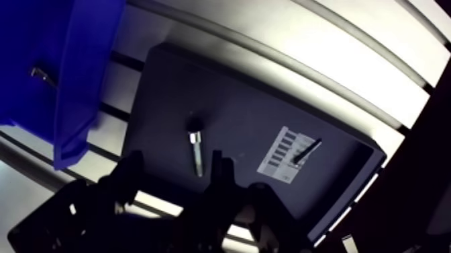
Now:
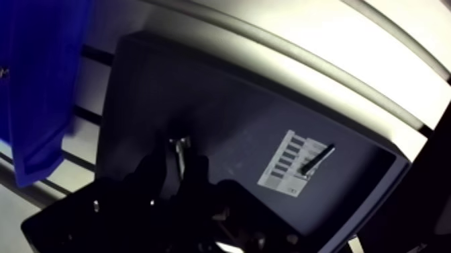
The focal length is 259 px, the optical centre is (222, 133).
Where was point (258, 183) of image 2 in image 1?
[258, 170]
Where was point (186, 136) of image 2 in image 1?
[200, 130]
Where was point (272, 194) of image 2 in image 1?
[269, 181]
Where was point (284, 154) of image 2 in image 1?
[279, 146]
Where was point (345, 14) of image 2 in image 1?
[332, 32]
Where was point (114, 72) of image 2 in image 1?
[144, 76]
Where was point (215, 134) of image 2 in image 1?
[223, 128]
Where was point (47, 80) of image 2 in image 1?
[85, 80]
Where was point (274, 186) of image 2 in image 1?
[270, 174]
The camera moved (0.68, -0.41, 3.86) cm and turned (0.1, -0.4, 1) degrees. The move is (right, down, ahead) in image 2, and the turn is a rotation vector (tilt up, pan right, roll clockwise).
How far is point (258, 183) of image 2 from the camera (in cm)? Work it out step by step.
In image 1: (258, 170)
Lens distortion: small
Corrected for the turn = (258, 170) rotated by (-0.1, 0.4, -1) degrees = (260, 170)
Disparity in y = 170 - 183 = -13 px
Pixels from centre = 170 - 133 = 37 px
Depth = (focal length * move down - pixels from centre * move ahead) / disparity = (259 * (-0.41) - 37 * 3.86) / (-13) = (-106.19 - 142.82) / (-13) = -249.01 / (-13) = 19.2 cm
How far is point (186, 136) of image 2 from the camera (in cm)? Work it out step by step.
In image 1: (200, 130)
Lens distortion: small
Corrected for the turn = (200, 130) rotated by (-0.1, 0.4, -1) degrees = (202, 131)
Disparity in x = 202 - 186 = 16 px
Pixels from centre = 202 - 222 = -20 px
Depth = (focal length * move right - pixels from centre * move ahead) / disparity = (259 * 0.68 - (-20) * 3.86) / 16 = (176.12 - (-77.2)) / 16 = 253.32 / 16 = 15.8 cm
